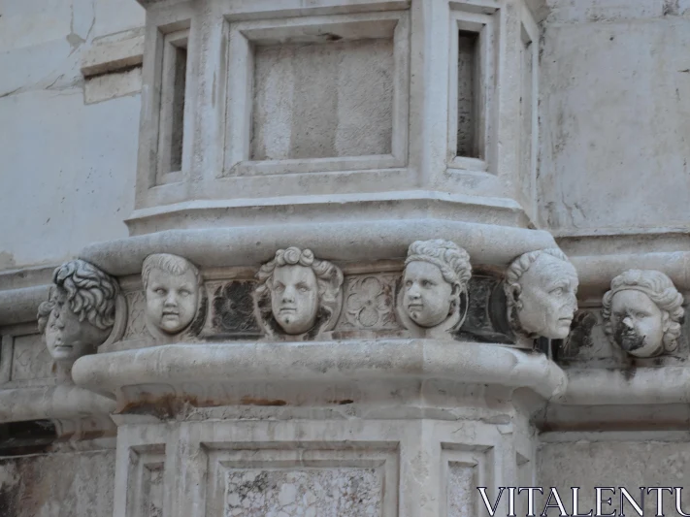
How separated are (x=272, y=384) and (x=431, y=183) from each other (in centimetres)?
54

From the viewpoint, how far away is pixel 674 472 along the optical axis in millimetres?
6664

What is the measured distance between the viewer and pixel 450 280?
244 inches

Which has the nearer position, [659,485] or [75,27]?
[659,485]

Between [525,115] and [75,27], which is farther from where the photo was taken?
[75,27]

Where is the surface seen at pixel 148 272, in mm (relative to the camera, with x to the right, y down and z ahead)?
(-425, 29, 6500)

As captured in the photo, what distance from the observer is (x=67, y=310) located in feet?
22.4

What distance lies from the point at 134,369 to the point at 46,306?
789mm

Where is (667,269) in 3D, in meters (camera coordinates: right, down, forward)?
(0.71, 0.02, 6.65)

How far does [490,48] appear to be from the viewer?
666 centimetres

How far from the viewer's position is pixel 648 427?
6753 millimetres

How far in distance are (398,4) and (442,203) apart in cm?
50

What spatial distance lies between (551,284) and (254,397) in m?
0.68

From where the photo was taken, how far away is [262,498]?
634cm

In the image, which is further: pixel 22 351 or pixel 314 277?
pixel 22 351

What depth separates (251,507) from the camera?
6.34m

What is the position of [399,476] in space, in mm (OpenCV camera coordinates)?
(112, 449, 6176)

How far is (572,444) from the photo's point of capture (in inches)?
270

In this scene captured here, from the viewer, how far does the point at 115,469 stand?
23.5 ft

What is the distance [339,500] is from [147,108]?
1.15m

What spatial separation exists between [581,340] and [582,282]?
0.50 ft
